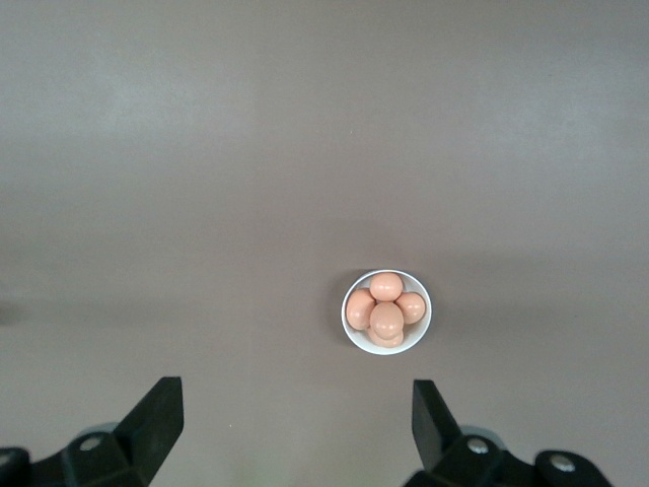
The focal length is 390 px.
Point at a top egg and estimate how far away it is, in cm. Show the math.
Position in the image: (386, 286)
Edges: (370, 286), (402, 286)
Size in the image = 402 - 370 = 32 px
Actual size ≈ 4.0 cm
Depth = focal length × actual size / size in the image = 390 × 4.0 / 32 = 48.8 cm
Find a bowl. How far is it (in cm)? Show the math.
Position in the image: (413, 332)
Edges: (341, 311), (432, 311)
Size in the image = 432 - 341 = 91 px
Actual size ≈ 12.1 cm
Depth = focal length × actual size / size in the image = 390 × 12.1 / 91 = 51.9 cm
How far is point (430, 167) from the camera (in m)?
0.524
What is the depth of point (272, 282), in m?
0.554
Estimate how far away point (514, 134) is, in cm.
51.7
